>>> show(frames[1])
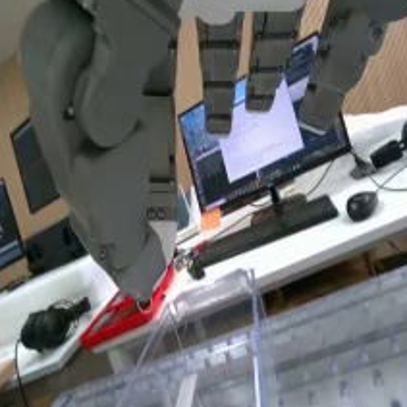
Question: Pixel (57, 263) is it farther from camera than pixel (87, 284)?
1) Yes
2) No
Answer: 1) Yes

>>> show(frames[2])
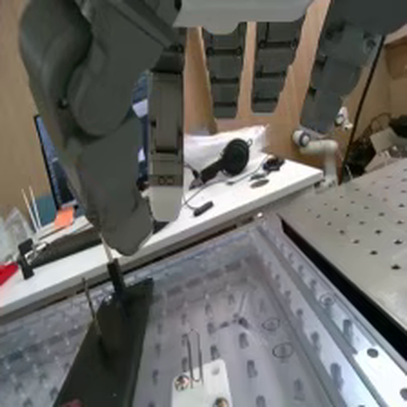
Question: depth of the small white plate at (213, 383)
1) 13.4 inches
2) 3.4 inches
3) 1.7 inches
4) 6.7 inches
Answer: 4) 6.7 inches

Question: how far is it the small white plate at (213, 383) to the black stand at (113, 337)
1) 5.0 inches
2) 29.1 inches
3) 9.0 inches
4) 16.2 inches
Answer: 1) 5.0 inches

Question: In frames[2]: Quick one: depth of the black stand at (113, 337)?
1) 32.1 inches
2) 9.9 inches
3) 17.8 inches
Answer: 2) 9.9 inches

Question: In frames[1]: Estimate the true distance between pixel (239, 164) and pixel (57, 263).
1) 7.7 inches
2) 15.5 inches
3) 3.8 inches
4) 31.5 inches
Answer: 4) 31.5 inches

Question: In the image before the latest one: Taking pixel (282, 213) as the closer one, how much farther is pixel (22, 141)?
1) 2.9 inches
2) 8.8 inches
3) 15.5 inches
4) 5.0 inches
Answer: 3) 15.5 inches

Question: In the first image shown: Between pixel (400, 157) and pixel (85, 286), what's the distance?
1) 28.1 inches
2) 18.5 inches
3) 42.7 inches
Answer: 3) 42.7 inches

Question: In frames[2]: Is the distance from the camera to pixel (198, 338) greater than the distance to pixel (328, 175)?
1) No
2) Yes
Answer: 1) No

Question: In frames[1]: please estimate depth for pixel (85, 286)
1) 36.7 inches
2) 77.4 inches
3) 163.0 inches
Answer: 1) 36.7 inches

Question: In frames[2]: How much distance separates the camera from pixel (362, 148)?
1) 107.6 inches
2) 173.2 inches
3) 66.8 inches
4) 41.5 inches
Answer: 1) 107.6 inches

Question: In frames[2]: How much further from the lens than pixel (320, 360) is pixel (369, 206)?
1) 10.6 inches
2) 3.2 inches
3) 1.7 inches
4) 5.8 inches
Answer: 4) 5.8 inches

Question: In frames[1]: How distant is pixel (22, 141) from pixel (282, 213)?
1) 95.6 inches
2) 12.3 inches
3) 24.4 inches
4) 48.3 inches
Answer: 4) 48.3 inches

